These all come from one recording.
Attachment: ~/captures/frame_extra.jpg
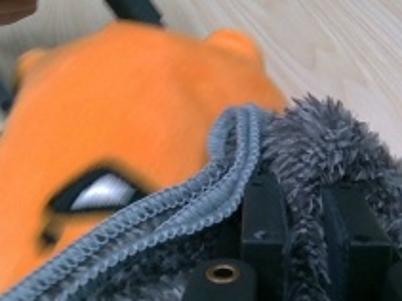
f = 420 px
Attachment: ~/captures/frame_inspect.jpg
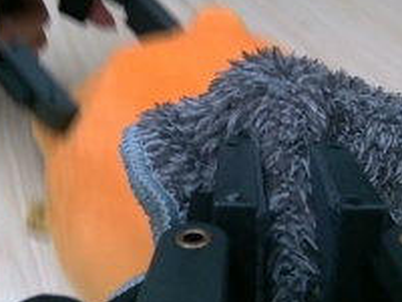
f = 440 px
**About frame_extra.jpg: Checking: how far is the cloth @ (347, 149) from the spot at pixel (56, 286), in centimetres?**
About 8.2 centimetres, straight-line.

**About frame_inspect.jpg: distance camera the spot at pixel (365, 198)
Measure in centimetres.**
7.0 centimetres or so.

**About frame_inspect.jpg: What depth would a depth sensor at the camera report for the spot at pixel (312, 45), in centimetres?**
That's 37.2 centimetres.

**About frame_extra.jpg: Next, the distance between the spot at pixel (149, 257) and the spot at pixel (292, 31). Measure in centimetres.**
Around 24.6 centimetres, point to point.

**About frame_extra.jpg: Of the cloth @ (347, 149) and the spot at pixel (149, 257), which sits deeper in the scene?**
The cloth @ (347, 149), it's more distant.

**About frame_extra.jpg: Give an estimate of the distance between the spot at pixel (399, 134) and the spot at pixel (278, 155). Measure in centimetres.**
Looks like 13.8 centimetres.

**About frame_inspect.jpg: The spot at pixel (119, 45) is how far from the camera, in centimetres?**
Approximately 38.3 centimetres.

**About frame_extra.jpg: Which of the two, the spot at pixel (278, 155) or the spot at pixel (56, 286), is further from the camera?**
My answer is the spot at pixel (278, 155).

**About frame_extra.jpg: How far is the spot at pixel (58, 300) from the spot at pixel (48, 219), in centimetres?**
It comes to 5.2 centimetres.

